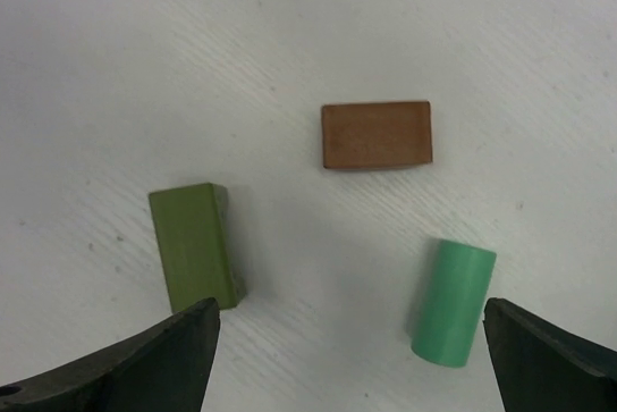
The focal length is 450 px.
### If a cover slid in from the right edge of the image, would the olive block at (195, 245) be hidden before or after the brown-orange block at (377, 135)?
after

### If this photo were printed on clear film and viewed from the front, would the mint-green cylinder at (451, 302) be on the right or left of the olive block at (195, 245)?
right

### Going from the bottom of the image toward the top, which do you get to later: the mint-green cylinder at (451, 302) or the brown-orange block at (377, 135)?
the brown-orange block

